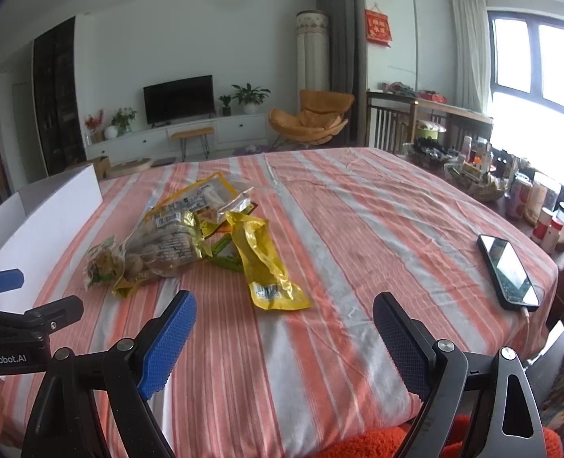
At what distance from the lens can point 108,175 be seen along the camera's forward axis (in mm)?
2276

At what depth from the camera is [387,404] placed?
0.147m

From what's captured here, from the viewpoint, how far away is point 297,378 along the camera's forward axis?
0.177 m

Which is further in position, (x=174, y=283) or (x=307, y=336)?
(x=174, y=283)

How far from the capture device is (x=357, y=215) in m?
0.401

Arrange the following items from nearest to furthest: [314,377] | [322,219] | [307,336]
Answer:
1. [314,377]
2. [307,336]
3. [322,219]

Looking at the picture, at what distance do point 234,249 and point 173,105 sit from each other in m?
2.942

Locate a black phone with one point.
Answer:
(508, 274)

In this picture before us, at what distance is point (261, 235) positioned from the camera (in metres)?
0.318

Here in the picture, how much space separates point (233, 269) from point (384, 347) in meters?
0.193

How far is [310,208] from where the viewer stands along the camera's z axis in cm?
42.8

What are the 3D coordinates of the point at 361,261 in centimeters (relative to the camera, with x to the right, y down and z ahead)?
(10.2, 4.1, 30.3)

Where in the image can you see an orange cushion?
[366, 454]

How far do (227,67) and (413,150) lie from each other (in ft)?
8.448

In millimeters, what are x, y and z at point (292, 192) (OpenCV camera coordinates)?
(20, -73, 484)

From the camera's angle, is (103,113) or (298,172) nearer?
(298,172)

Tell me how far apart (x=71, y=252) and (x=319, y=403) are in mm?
450

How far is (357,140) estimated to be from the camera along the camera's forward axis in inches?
99.54

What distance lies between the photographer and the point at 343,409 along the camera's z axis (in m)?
0.149
